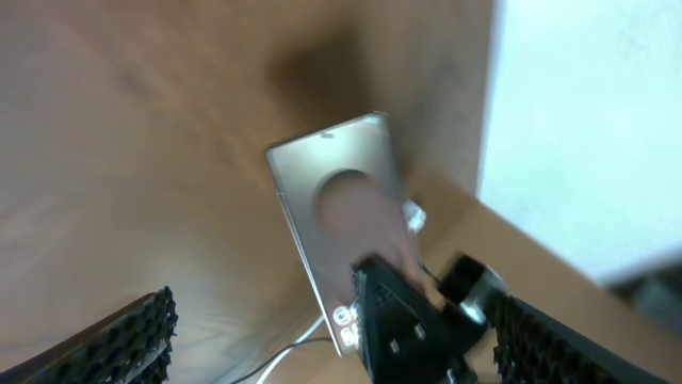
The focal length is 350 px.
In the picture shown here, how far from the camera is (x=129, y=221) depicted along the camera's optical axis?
0.248 metres

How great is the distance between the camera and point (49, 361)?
2.37 inches

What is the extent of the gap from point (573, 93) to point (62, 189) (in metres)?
0.543

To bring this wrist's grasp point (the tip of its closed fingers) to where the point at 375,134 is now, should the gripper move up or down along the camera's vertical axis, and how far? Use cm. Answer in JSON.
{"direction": "up", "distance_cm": 7.0}

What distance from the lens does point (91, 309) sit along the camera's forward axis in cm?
27.4

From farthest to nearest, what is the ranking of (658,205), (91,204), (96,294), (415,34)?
(658,205) > (415,34) > (96,294) > (91,204)

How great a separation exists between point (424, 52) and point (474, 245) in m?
0.741

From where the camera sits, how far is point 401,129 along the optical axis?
1.442ft

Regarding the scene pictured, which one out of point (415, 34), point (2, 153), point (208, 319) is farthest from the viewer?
point (208, 319)

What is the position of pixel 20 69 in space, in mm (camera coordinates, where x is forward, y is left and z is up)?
(158, 148, 56)

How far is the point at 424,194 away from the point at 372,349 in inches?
18.08

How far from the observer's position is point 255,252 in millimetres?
385

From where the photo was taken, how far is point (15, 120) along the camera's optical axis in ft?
0.549

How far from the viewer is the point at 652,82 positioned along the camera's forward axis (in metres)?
0.361

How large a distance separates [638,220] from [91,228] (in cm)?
72.2

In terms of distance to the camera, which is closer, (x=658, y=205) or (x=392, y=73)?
(x=392, y=73)

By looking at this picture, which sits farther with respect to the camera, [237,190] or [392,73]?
[392,73]

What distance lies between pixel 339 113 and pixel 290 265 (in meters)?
0.224

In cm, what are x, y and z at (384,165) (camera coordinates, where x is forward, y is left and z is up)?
(22.6, -2.6, 1.7)

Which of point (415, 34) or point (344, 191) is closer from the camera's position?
point (344, 191)

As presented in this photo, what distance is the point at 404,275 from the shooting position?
0.828ft

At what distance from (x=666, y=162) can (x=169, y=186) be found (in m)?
0.558

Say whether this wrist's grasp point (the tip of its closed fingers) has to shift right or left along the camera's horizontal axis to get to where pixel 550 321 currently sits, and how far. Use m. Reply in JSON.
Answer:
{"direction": "right", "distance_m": 0.047}

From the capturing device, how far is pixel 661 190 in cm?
46.8

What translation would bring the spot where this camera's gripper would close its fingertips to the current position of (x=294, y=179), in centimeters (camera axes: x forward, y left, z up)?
(11.2, 2.8, 4.1)

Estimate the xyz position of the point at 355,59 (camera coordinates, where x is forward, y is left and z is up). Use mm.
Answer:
(302, -10, 117)

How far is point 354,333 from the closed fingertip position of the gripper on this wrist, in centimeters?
18.0
